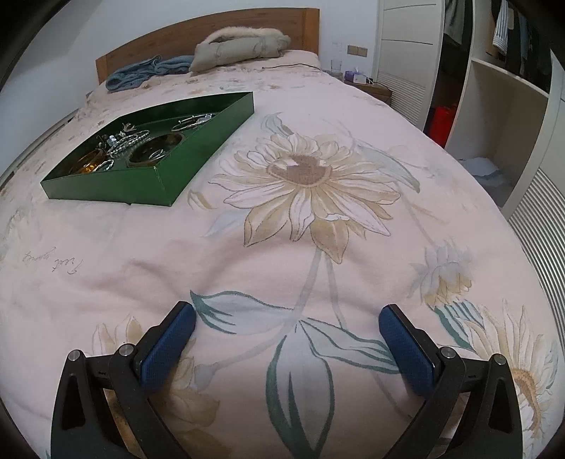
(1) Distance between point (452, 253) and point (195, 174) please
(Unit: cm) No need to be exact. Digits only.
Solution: 20
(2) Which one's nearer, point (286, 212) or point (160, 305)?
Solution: point (160, 305)
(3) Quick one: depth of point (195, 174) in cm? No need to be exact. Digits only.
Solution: 16
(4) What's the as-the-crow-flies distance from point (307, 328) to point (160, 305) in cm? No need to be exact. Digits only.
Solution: 7
